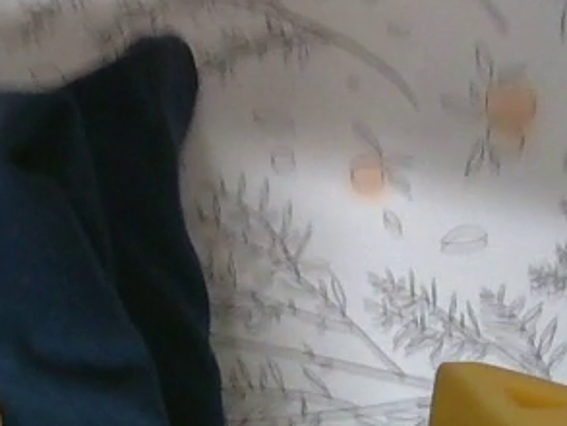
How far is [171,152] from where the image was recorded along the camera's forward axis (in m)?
0.18

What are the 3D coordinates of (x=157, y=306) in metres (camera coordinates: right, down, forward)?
(-0.028, 0.021, 0.171)

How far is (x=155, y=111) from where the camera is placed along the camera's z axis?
0.17 meters

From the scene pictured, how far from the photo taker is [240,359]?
7.76 inches

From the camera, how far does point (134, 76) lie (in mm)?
172

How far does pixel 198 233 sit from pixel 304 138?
0.126 ft

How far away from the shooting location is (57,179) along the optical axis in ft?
0.46

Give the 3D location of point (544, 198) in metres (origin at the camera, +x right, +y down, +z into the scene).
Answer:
(0.066, -0.004, 0.202)

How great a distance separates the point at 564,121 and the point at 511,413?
0.14 m

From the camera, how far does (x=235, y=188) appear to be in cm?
20.4

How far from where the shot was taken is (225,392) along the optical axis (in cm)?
19.6

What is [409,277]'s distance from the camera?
199 millimetres

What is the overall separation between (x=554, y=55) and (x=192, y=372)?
5.00 inches

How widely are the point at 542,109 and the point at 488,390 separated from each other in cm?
13.6

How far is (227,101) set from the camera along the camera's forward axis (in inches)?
8.22

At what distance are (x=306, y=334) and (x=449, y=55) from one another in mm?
84

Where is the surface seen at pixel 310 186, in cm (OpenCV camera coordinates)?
(0.7, -0.7, 20.4)

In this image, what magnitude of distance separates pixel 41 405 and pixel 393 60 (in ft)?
0.42
